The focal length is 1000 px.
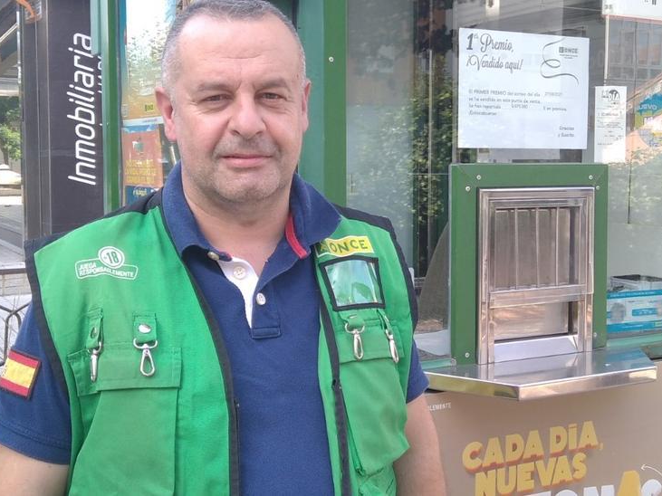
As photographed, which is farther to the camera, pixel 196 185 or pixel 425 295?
pixel 425 295

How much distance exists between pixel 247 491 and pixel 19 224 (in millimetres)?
13040

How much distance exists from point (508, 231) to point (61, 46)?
7.65 metres

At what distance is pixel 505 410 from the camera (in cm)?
289

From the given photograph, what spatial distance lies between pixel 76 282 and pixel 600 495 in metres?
2.13

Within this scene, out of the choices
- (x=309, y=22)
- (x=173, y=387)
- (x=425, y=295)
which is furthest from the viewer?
(x=425, y=295)

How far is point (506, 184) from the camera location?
284 centimetres

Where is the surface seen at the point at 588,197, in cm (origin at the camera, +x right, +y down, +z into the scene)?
(77, -15, 297)

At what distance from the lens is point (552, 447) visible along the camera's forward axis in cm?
299

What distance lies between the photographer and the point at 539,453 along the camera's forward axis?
9.72ft

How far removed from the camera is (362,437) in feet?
5.23

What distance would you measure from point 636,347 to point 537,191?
68 centimetres

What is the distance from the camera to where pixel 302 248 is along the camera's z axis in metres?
1.65

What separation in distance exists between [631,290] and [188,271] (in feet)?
7.04

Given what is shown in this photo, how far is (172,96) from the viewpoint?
1.59 m

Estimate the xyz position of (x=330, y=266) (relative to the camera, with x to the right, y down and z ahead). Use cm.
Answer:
(0, 3, 166)

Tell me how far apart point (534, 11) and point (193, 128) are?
1.93m

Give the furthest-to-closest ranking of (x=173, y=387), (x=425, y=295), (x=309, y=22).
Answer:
(x=425, y=295) → (x=309, y=22) → (x=173, y=387)

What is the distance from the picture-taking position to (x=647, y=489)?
3187mm

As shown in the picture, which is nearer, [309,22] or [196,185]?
[196,185]

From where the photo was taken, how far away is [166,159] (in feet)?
9.62

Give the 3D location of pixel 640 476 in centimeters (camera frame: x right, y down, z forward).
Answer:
(99, 73, 316)

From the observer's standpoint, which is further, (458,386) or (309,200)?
(458,386)
